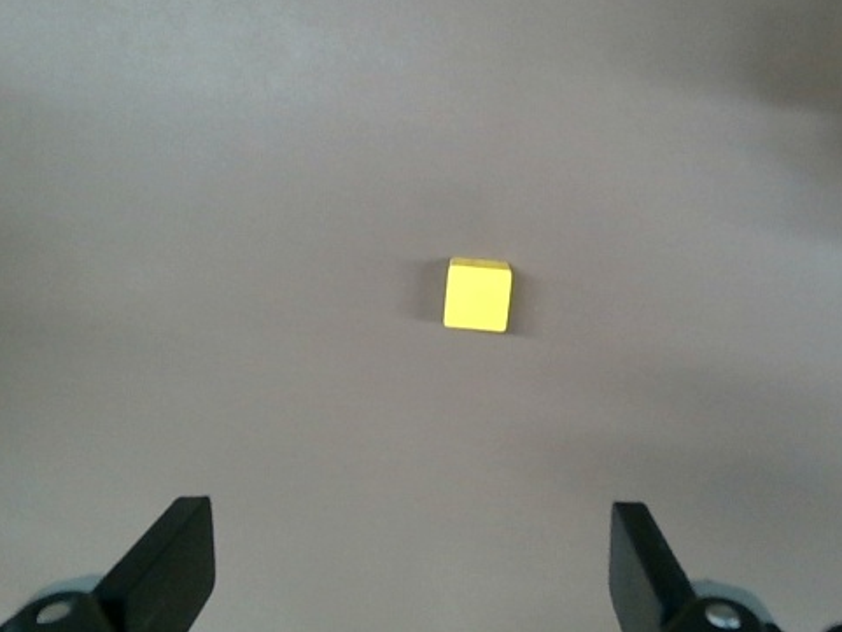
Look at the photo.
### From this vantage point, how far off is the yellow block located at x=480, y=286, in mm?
537

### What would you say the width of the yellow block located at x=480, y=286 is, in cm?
5.0

